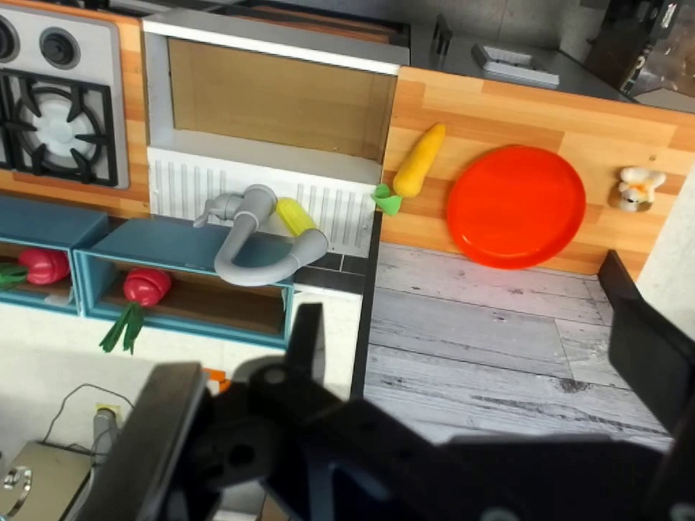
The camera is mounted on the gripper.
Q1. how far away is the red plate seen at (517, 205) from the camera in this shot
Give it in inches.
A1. 27.7

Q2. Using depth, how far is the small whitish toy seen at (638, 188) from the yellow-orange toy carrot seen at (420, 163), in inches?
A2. 11.3

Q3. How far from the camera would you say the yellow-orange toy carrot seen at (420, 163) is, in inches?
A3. 26.0

